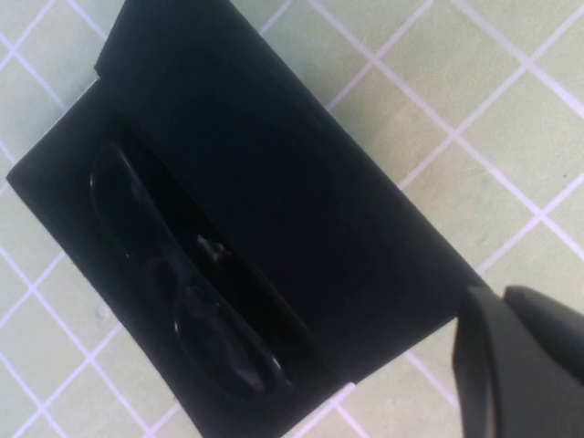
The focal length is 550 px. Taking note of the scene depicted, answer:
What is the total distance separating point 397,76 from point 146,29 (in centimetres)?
10.7

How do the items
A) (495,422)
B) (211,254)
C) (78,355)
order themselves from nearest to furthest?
(495,422) < (211,254) < (78,355)

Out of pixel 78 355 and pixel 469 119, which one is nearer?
pixel 469 119

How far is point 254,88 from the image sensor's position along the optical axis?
0.646 feet

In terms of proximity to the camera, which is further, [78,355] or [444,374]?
[78,355]

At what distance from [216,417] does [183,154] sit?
10.6 cm

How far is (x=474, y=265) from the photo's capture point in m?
0.236

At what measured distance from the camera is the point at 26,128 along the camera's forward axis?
0.959 feet

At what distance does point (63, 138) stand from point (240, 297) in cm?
10.5

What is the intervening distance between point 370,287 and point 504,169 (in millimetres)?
88

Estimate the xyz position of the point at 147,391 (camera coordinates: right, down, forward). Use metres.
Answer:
(-0.068, 0.077, 0.264)

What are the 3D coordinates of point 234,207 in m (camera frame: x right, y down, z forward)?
(-0.022, -0.009, 0.215)

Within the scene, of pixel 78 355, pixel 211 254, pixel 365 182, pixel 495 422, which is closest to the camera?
pixel 495 422

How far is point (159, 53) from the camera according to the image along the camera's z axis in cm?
21.3

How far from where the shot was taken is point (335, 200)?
0.629ft

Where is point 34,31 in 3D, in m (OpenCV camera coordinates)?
(-0.135, -0.105, 0.294)

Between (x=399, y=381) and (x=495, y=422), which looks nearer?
(x=495, y=422)

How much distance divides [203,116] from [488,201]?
12.4cm

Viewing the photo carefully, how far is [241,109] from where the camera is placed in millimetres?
202

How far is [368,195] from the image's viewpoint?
185 mm

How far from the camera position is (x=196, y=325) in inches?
9.03

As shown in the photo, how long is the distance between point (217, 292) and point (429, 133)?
11.3 centimetres

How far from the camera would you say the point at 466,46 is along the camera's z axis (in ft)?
0.783
